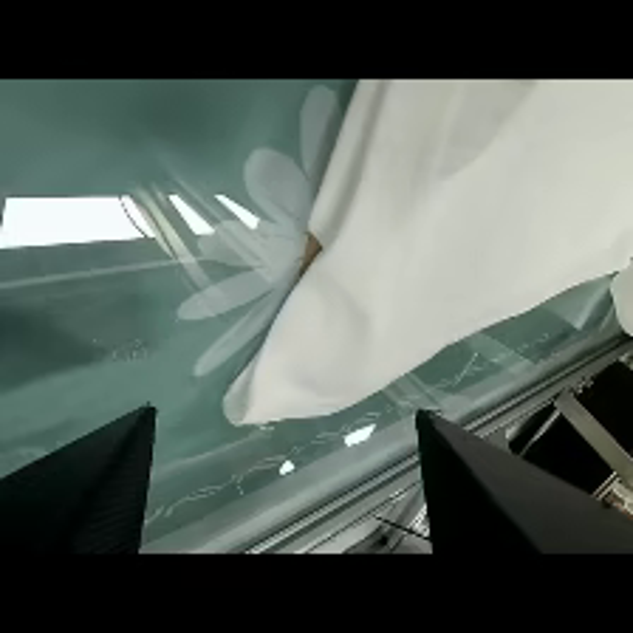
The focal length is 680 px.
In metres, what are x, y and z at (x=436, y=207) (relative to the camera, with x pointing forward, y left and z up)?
(0.242, -0.050, 0.043)

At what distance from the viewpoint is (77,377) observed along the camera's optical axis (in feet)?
0.580

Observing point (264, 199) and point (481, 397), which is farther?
point (481, 397)

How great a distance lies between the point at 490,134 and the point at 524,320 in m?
0.215

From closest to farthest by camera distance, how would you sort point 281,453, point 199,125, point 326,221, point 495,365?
point 199,125, point 326,221, point 281,453, point 495,365

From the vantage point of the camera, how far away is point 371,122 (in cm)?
18.6

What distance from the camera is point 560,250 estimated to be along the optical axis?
376mm

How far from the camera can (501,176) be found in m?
0.263

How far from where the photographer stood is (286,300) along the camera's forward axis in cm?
21.8

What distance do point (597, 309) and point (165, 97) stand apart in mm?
491

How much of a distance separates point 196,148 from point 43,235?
3.8 centimetres

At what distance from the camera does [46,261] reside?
0.477ft

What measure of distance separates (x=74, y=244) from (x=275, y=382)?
4.47 inches

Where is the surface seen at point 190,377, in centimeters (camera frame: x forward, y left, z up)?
(21.3, 3.3, -1.6)

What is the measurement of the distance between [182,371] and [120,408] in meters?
0.022

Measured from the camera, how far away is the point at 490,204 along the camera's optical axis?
27.2cm

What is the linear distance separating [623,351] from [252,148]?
676 mm

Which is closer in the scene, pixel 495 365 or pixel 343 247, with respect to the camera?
pixel 343 247

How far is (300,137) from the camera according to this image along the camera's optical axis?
17.2cm

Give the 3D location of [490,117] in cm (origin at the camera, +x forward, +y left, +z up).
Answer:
(22.6, -6.5, 7.0)

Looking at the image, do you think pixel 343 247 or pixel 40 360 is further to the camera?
pixel 343 247

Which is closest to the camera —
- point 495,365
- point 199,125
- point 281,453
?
point 199,125

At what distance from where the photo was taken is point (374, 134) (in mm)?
191
